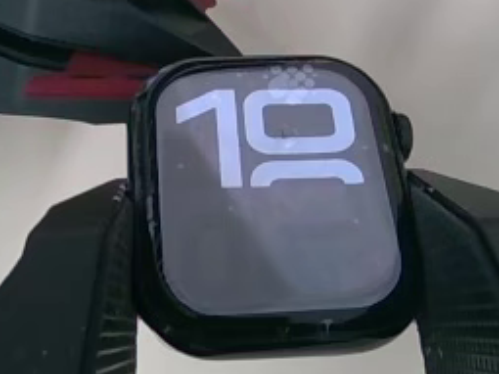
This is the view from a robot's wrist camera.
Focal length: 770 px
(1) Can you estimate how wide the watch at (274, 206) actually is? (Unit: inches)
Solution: 1.3
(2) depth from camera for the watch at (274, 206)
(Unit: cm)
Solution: 9.1
